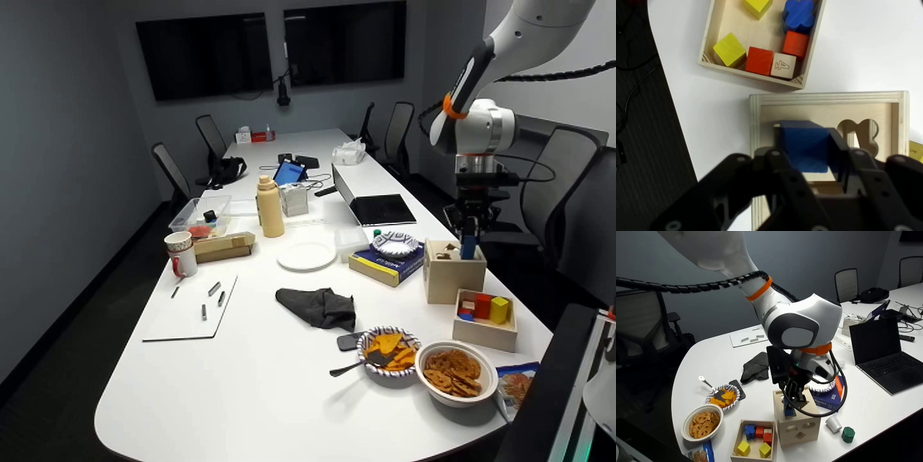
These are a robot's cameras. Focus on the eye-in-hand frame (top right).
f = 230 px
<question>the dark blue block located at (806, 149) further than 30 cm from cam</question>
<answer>No.</answer>
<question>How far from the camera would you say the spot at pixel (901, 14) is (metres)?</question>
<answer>About 0.346 m.</answer>
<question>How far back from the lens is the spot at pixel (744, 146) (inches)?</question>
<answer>About 13.7 in.</answer>
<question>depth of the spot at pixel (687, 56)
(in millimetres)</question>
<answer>About 335 mm.</answer>
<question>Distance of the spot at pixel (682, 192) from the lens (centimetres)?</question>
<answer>About 110.5 cm.</answer>
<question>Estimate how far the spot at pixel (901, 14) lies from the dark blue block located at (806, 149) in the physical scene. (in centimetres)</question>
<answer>About 30.0 cm.</answer>
